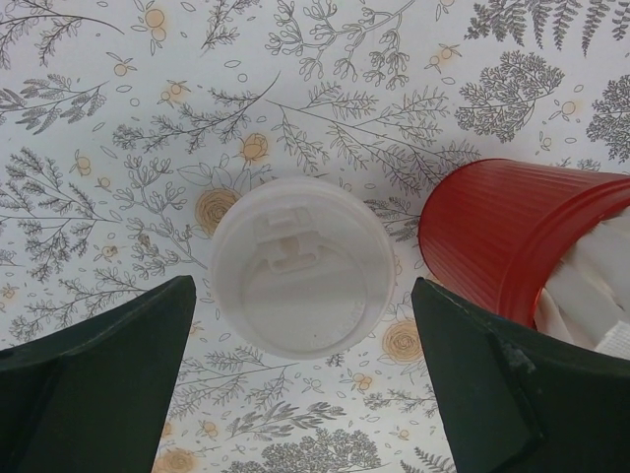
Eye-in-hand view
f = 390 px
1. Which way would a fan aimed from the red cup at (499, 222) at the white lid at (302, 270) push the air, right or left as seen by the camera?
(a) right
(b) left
(b) left
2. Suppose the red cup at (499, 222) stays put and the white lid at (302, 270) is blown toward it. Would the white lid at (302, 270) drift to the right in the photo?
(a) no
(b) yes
(b) yes
